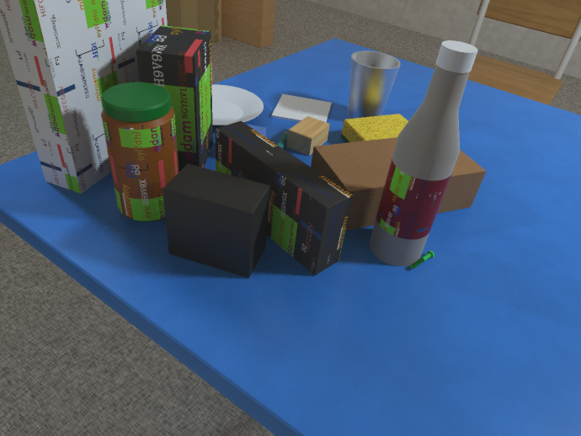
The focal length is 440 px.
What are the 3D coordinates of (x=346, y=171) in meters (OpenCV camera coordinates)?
(0.066, -0.055, 0.517)

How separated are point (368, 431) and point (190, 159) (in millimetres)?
369

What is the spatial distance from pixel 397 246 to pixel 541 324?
0.528ft

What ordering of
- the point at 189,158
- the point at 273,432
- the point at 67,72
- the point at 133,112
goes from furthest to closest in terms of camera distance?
the point at 189,158 > the point at 67,72 > the point at 133,112 > the point at 273,432

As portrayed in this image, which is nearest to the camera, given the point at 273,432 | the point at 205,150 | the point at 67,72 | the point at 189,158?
the point at 273,432

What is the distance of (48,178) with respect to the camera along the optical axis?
0.540 m

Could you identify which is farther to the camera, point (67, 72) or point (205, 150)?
point (205, 150)

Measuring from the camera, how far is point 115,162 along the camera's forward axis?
17.97 inches

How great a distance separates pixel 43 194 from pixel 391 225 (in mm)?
400

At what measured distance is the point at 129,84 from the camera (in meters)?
0.456

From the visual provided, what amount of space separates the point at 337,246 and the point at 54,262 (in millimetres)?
301

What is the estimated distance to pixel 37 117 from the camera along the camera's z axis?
48.4cm

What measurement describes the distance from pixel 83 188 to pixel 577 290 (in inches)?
22.65

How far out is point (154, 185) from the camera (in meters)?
0.472

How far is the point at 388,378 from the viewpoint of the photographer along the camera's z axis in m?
0.379

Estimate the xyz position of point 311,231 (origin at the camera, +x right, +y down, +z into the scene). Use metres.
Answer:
(0.021, 0.014, 0.438)

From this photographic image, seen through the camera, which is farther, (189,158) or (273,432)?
(189,158)

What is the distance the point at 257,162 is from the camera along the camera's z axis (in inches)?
18.30

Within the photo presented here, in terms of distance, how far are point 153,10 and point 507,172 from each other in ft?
1.799

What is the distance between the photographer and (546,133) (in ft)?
2.588

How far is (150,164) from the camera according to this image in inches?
17.89

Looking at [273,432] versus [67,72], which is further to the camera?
[67,72]

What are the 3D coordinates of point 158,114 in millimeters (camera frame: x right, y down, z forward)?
(-128, -101, 432)
